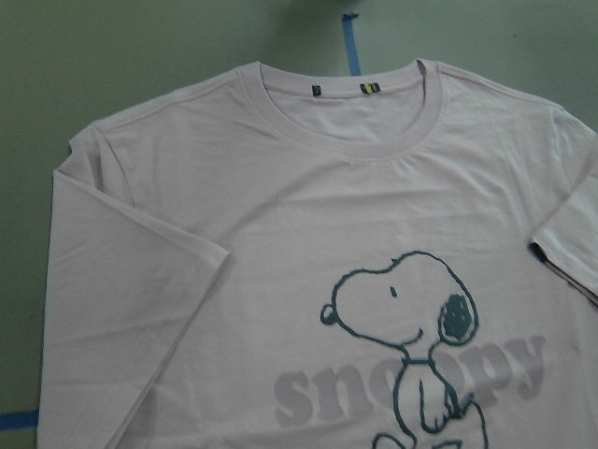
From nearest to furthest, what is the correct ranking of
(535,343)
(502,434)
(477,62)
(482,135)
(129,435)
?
(129,435), (502,434), (535,343), (482,135), (477,62)

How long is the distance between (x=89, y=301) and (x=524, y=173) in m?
0.385

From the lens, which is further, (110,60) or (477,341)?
(110,60)

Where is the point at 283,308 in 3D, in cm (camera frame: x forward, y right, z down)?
(32.3, -1.2, 6.0)

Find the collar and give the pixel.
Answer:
(341, 123)

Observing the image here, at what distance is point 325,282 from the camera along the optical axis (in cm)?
33.5

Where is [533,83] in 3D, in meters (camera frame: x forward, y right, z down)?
(0.453, 0.245, -0.150)

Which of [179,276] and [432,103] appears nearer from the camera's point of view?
[179,276]

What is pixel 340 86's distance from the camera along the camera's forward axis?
0.411 m

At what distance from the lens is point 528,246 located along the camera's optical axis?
37.7 centimetres

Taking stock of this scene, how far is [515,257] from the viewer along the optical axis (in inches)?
14.60

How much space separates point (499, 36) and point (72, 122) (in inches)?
17.25

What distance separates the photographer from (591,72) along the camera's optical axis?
1.558ft

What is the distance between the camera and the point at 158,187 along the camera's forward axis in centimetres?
34.3

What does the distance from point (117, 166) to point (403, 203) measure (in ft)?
0.776

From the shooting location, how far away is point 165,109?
37.2cm

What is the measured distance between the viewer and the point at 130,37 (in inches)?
15.55

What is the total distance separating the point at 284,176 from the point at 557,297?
0.250m
